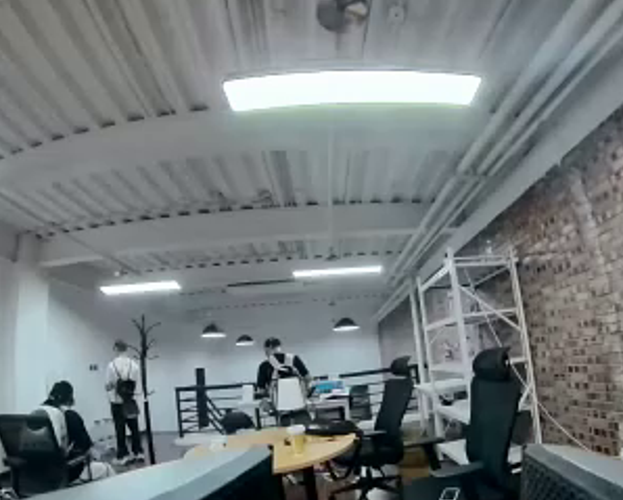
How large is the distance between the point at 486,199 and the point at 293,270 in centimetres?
242.5

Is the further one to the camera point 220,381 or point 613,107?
point 220,381

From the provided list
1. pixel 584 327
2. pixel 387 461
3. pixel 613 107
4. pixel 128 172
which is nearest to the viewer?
pixel 613 107

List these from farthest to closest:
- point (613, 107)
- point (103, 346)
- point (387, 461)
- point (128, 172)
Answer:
point (103, 346), point (128, 172), point (387, 461), point (613, 107)

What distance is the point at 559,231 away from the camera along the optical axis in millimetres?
1719

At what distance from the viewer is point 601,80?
1.262 meters

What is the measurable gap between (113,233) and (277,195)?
2.031 metres

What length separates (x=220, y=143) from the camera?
7.075ft

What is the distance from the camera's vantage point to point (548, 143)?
5.925 feet

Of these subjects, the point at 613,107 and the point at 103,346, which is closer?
the point at 613,107

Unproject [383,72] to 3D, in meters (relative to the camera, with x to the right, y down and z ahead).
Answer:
(0.267, -0.755, 1.245)

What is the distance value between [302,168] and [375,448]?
8.001 ft

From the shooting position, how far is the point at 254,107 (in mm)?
1448

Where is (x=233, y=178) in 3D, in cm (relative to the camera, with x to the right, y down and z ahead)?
(-74.6, -67.2, 307.2)

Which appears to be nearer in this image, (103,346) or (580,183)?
(580,183)

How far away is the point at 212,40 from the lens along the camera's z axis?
1684 mm

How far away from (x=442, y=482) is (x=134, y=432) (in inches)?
165.78

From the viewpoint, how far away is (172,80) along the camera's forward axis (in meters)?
1.929

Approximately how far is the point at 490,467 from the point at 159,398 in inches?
225.23

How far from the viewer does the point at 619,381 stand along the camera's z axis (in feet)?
3.542

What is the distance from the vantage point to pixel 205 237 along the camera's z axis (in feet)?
11.658

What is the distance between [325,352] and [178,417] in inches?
104.24

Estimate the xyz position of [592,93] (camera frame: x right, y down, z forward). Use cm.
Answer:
(157.6, -103.2, 133.9)
